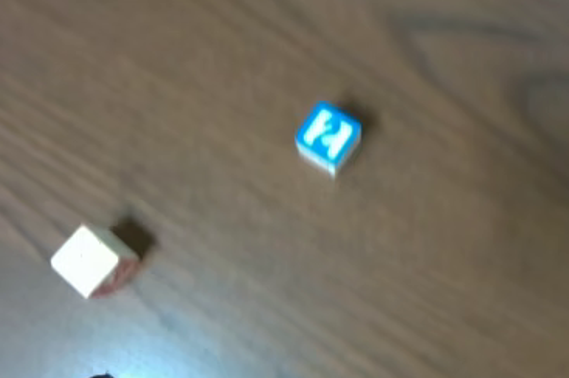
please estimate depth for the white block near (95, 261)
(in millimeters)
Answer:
289 mm
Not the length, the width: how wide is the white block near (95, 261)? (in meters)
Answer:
0.039 m
